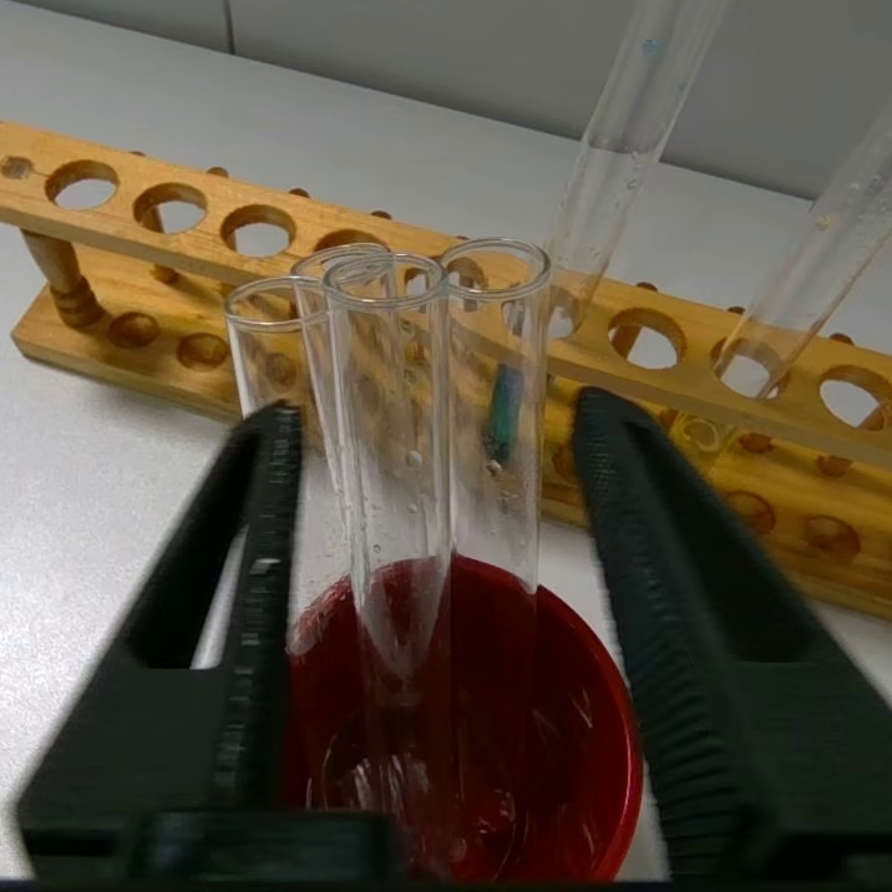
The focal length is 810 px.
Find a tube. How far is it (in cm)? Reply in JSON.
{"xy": [587, 204], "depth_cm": 19.2}
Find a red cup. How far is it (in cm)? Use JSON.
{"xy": [582, 763], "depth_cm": 17.8}
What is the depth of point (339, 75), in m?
0.436
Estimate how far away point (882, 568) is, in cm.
27.7
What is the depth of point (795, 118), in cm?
37.1
